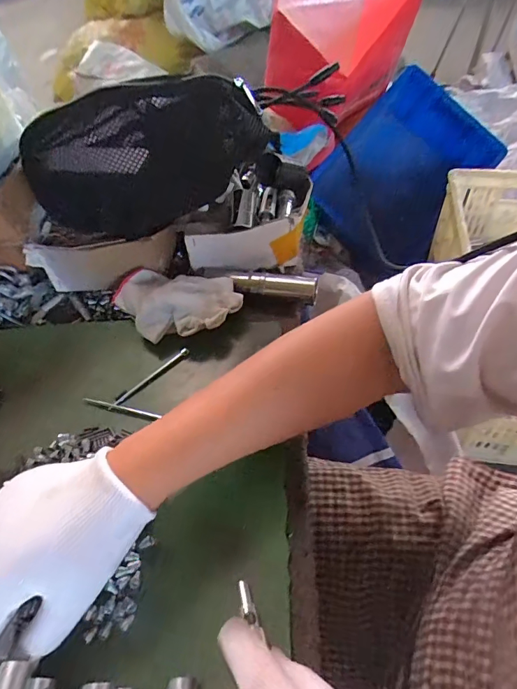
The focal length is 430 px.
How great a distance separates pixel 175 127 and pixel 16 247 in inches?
8.40

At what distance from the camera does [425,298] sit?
0.923 ft

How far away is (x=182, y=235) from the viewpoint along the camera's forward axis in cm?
44.9

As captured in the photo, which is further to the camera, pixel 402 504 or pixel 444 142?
pixel 444 142

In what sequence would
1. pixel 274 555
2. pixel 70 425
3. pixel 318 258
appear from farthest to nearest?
1. pixel 318 258
2. pixel 70 425
3. pixel 274 555

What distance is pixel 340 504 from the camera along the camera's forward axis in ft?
1.47

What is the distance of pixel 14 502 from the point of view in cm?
26.5

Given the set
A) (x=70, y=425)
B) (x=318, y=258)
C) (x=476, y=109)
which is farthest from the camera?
(x=476, y=109)

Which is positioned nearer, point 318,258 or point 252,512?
point 252,512

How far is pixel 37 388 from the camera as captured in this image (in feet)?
1.32

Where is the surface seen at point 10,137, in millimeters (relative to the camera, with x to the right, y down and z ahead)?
(-252, -211, 441)

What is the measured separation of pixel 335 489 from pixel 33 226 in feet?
1.40

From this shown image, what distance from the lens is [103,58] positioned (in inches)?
54.27

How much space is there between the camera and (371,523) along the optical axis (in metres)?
0.43

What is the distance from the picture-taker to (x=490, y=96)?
3.815 ft

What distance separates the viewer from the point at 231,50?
146.2cm

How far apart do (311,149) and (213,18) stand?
1166mm

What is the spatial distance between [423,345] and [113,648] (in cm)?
27.5

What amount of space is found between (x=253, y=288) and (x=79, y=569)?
0.971 ft

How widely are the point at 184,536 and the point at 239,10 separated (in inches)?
72.03

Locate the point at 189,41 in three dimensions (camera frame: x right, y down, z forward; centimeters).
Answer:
(-25.6, -112.7, 161.4)

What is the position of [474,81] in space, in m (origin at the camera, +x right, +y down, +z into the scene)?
(0.754, -0.917, 1.512)

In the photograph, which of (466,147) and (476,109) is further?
(476,109)
